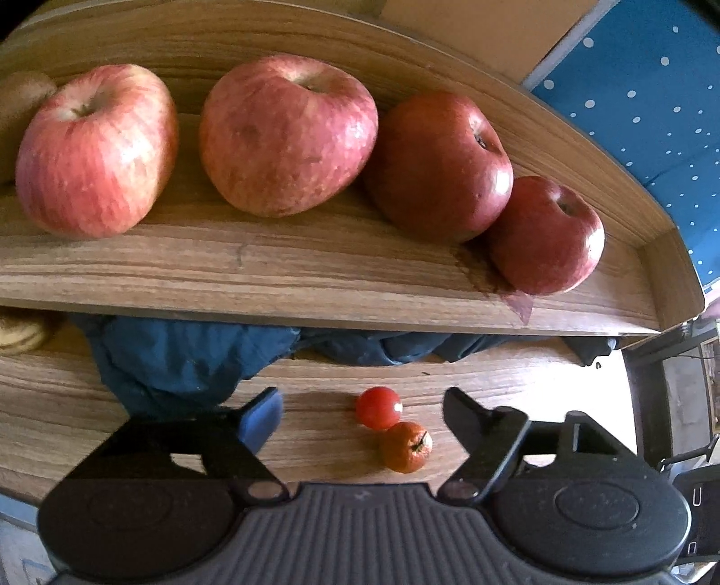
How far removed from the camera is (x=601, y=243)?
139 millimetres

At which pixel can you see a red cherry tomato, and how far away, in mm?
(379,407), 173 mm

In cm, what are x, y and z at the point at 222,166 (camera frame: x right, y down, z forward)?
(-4.6, -4.8, 9.5)

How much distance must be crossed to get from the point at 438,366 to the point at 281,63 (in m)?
0.193

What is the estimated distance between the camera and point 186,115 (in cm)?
12.6

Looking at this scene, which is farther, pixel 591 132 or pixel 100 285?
pixel 591 132

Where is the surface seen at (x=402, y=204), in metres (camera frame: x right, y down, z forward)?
(0.016, -0.045, 0.132)

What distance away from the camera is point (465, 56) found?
12.5 centimetres

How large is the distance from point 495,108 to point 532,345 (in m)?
0.195

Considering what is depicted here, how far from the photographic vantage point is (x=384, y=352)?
190 mm

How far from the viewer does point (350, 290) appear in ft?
0.440

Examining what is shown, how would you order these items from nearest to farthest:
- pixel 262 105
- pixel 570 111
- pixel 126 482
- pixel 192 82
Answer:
pixel 126 482, pixel 262 105, pixel 192 82, pixel 570 111

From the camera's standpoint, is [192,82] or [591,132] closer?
[192,82]

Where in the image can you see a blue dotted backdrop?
(652, 112)

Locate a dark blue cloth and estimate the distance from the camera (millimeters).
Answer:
(179,355), 126 millimeters

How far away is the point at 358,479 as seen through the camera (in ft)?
0.564

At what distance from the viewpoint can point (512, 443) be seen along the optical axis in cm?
7.8

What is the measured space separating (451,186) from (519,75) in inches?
3.89

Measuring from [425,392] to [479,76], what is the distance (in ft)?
0.612

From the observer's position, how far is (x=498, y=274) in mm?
172
